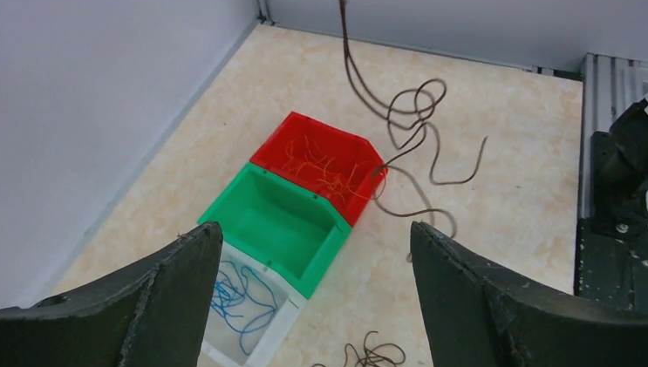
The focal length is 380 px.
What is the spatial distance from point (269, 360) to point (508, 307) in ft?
1.447

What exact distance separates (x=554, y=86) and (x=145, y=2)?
2.470 ft

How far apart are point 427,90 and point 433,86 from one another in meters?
0.015

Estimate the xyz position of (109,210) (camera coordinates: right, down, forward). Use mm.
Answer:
(-367, 46, 631)

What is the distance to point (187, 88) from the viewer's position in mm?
769

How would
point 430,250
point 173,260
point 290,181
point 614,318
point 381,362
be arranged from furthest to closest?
point 290,181, point 381,362, point 430,250, point 173,260, point 614,318

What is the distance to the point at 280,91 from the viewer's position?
2.510 feet

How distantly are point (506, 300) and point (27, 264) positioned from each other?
0.678m

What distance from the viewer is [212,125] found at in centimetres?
72.5

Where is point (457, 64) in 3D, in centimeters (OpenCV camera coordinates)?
(27.3, -24.5, 77.6)

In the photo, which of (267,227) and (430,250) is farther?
(267,227)

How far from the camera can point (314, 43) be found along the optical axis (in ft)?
2.777

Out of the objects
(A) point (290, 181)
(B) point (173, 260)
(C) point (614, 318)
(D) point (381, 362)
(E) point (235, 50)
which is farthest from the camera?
(E) point (235, 50)

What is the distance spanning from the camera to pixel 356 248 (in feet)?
1.855

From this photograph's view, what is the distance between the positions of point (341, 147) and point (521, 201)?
0.292 metres

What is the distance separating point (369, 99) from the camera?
736 millimetres

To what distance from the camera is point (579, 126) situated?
66.4cm

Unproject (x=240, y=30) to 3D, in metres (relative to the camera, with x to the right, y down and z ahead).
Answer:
(-0.200, -0.365, 0.887)

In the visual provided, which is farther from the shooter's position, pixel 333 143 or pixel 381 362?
pixel 333 143

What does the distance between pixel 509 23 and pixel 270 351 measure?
2.463 feet

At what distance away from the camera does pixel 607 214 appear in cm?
55.6

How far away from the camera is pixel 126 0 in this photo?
581 mm

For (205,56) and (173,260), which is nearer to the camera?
(173,260)
